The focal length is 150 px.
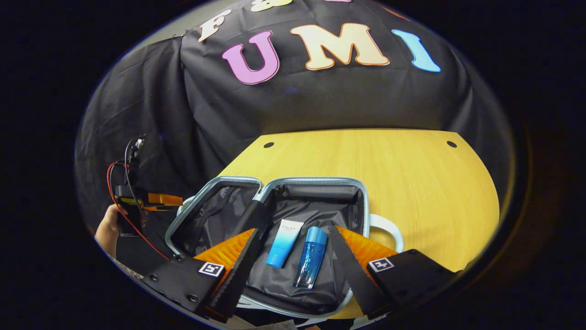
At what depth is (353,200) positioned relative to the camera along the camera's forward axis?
28.5 cm

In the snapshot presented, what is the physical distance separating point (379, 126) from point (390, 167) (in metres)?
0.313

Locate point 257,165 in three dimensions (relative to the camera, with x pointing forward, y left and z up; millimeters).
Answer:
(538, 135, 14)

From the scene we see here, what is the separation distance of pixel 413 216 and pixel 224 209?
471 mm

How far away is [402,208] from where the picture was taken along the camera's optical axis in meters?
0.265

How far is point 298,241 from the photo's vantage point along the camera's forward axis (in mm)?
265

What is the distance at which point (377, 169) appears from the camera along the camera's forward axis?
1.280 ft

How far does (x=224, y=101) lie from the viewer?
0.673m

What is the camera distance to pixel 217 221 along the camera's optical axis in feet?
1.046

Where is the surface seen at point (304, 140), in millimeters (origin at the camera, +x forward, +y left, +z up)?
(621, -47, 142)

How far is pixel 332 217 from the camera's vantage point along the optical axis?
0.283 metres

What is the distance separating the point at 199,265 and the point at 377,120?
0.748 m

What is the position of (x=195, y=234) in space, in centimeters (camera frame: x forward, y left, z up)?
(29.2, 26.3, -20.1)

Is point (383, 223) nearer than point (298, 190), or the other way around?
point (383, 223)

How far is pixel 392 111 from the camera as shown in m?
0.506

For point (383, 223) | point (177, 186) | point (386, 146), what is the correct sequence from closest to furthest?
point (383, 223)
point (386, 146)
point (177, 186)

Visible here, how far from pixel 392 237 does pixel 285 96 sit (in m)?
0.694

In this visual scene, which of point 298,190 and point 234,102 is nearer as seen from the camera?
point 298,190

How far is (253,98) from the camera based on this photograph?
63.3cm

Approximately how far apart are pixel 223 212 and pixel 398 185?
47.3 centimetres

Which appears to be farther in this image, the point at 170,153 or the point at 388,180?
the point at 170,153

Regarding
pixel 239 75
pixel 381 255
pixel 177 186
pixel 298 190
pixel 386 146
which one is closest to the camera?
pixel 381 255

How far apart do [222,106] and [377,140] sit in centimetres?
81.4
